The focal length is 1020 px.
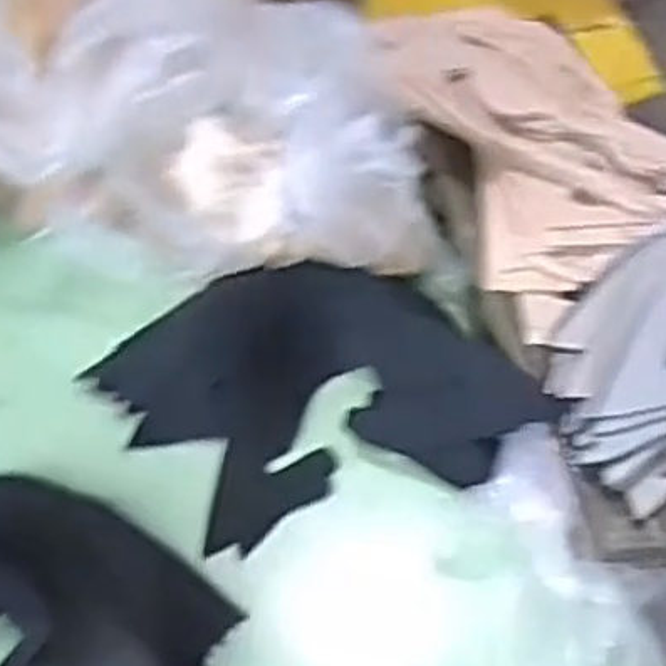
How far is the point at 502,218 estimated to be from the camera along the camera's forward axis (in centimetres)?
71.0

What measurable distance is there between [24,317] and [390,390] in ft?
0.870

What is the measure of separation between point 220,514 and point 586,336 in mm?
250

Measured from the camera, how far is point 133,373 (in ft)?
2.260

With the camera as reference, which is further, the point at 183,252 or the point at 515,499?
the point at 183,252

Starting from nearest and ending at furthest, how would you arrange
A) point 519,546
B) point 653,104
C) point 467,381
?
point 519,546
point 467,381
point 653,104

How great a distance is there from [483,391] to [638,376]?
0.328ft

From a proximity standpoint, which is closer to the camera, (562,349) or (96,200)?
(562,349)

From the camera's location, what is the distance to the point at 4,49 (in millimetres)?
727

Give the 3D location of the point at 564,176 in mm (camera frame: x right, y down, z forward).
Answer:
(160, -106, 725)

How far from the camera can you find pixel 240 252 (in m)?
0.718

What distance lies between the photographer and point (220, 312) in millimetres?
709

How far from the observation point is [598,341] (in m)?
0.614

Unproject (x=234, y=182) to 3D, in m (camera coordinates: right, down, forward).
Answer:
(-0.068, -0.102, 0.716)

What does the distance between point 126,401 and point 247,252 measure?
0.435 feet

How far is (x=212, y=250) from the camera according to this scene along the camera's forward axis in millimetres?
720

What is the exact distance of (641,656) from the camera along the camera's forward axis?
0.563m

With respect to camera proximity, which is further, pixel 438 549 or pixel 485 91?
pixel 485 91

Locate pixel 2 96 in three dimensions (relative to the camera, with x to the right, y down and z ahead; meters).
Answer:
(-0.229, -0.162, 0.730)

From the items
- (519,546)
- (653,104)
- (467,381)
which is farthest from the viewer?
(653,104)

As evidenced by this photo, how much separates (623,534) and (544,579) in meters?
0.052

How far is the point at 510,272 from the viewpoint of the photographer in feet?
2.268

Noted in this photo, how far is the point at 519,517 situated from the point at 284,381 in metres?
0.186
